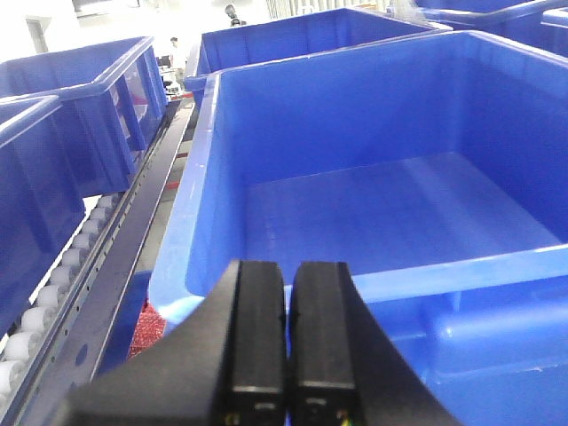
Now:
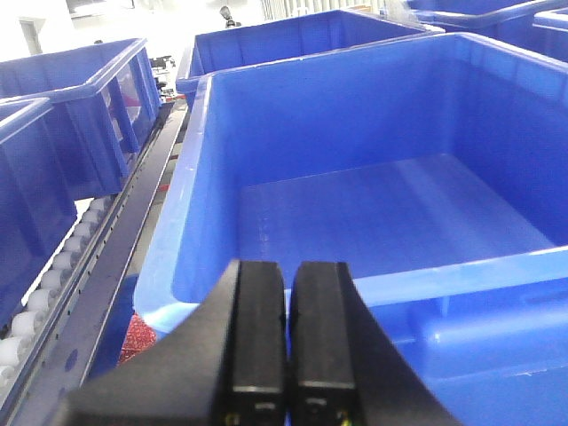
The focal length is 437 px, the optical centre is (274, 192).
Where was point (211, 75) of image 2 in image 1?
[219, 73]
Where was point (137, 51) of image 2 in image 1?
[144, 50]
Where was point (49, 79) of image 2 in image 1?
[57, 77]
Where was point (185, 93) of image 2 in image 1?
[193, 91]
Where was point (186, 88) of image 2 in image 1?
[194, 86]
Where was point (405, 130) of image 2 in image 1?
[412, 129]
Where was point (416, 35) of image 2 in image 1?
[423, 33]
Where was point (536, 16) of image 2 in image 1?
[545, 14]
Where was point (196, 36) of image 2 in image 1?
[203, 35]
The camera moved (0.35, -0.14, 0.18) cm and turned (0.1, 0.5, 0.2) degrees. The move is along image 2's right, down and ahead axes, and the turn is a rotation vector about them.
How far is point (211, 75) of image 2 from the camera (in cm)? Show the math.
Match in image 1: (219, 73)
Lens distortion: small
With the camera's turn undone = (219, 73) rotated by (-0.1, -0.5, -0.2) degrees = (215, 74)
Shift in x = 215 - 211 = 4 px, too small to triangulate
Depth by eye ≈ 53.0 cm
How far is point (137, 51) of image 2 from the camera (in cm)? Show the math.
Match in image 1: (144, 50)
Lens distortion: small
With the camera's turn undone = (144, 50) rotated by (-0.1, -0.5, -0.2) degrees = (139, 51)
Shift in x = 139 - 137 = 2 px, too small to triangulate
Depth by eye ≈ 81.5 cm
